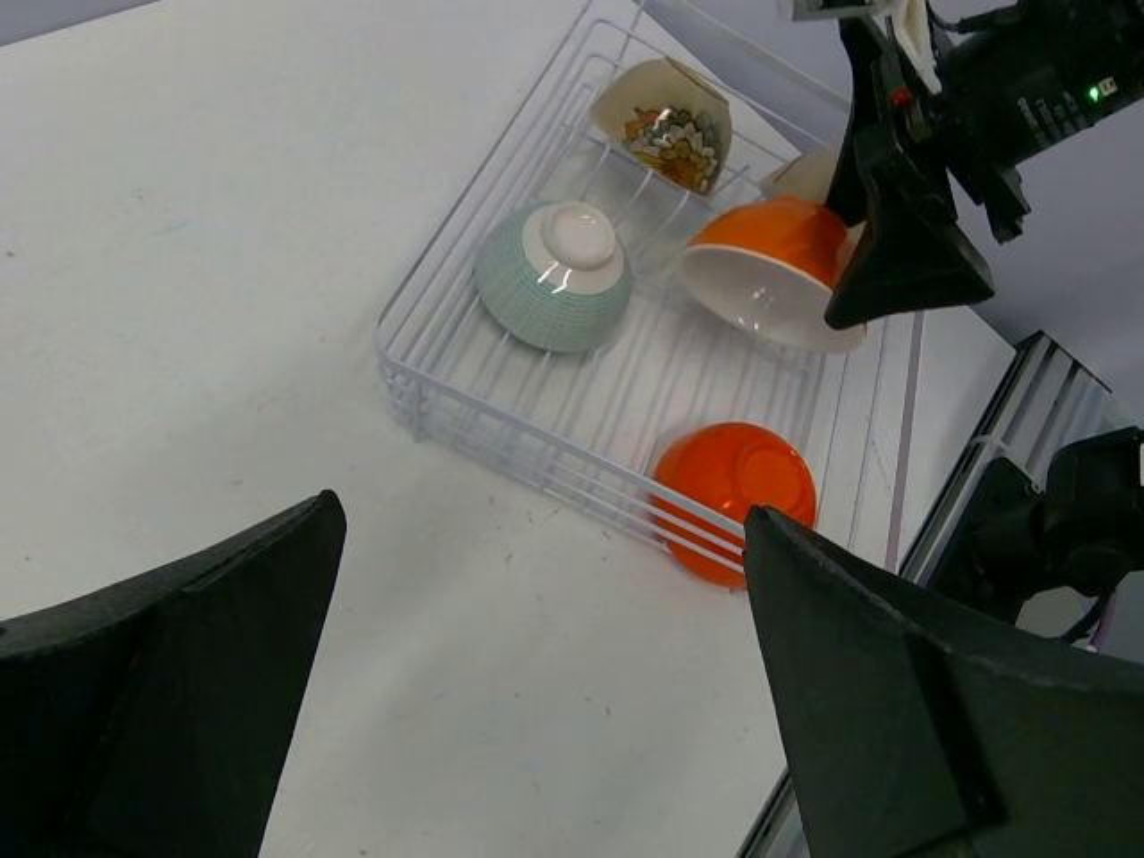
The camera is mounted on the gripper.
- Is the width of the pale mint bowl @ (556, 272) above 6 in? Yes or no?
- no
- The patterned cream bowl @ (664, 120) is how far from the camera? Roughly is fine.
- 19 in
